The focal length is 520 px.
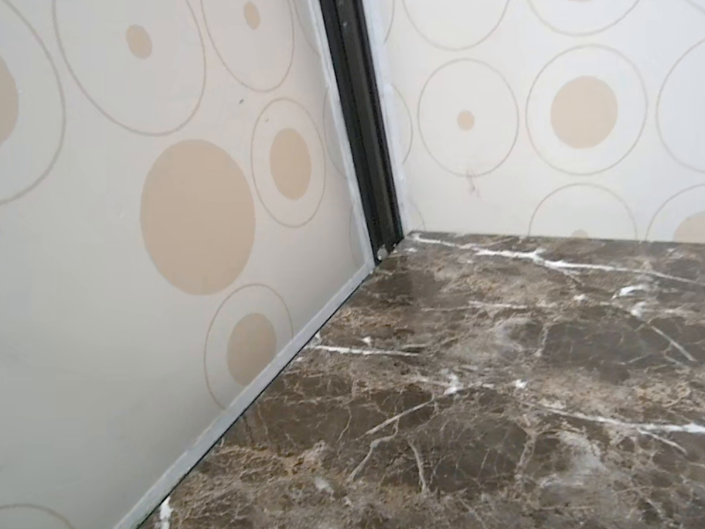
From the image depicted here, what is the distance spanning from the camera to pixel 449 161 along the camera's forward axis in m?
0.54

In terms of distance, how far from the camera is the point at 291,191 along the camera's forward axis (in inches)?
19.21

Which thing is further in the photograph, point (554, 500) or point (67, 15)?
point (67, 15)

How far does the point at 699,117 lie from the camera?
0.41 metres

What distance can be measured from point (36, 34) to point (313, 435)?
254mm

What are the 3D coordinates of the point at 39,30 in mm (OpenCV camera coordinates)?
(-162, -114, 312)

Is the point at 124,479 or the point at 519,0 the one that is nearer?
the point at 124,479

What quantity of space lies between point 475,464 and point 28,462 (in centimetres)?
24.9

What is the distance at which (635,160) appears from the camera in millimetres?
447

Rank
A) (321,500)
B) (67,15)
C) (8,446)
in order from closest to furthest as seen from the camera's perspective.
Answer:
1. (321,500)
2. (8,446)
3. (67,15)

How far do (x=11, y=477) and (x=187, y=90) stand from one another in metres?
0.25

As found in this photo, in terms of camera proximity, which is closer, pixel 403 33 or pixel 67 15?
pixel 67 15

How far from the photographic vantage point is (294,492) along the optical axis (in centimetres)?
28.6

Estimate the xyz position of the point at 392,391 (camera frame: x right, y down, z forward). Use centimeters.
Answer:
(2.8, 7.9, 33.8)

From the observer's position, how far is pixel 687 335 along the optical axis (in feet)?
1.03

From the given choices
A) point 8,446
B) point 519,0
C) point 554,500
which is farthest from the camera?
point 519,0

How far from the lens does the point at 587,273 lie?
0.41 meters

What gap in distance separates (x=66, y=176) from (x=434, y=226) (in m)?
0.36

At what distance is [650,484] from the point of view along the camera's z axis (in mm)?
231

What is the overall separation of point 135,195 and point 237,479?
18.1 centimetres

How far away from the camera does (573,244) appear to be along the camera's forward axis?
0.45m

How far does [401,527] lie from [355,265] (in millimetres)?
354

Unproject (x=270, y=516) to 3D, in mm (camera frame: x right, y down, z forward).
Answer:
(-42, 126, 275)
